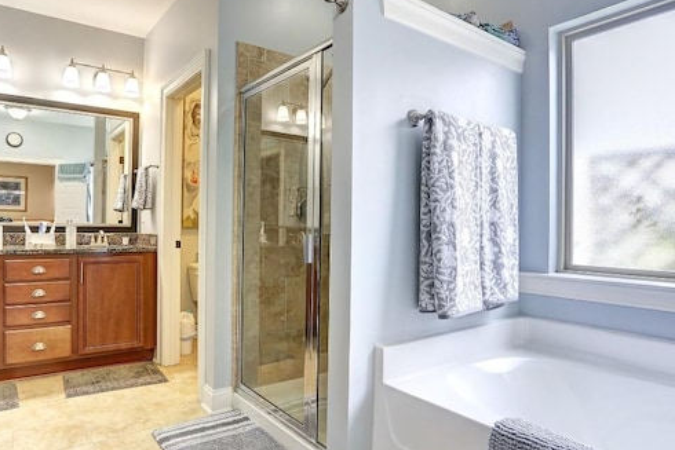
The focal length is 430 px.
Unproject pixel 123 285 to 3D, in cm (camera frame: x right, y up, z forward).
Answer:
(-164, -46, 317)

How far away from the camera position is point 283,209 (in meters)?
2.37

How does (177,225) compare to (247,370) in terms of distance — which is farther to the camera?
(177,225)

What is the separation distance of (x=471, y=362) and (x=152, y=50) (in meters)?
3.41

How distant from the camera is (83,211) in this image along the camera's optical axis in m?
3.42

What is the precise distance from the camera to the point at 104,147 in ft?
11.7

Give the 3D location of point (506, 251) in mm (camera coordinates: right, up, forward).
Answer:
(734, -116, 1985)

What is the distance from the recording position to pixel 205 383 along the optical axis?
2586 millimetres

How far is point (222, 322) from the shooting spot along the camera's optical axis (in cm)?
254

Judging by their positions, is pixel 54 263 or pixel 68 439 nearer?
pixel 68 439

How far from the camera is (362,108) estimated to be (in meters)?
1.61

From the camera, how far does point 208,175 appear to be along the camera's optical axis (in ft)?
8.55

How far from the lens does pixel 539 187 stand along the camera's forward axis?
2.25 meters

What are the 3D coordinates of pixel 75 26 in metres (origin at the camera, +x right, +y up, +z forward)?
(-2.17, 1.64, 3.42)

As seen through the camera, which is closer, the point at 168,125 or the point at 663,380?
the point at 663,380

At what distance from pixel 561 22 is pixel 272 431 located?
2454 mm

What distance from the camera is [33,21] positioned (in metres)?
3.26

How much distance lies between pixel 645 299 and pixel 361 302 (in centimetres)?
117

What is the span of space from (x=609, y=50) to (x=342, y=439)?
2080 mm

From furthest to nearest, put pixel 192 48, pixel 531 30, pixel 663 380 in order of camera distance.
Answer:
pixel 192 48 → pixel 531 30 → pixel 663 380

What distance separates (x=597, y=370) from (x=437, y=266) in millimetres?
831

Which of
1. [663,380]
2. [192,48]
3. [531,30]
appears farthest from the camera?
[192,48]

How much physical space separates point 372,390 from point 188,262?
2809 mm
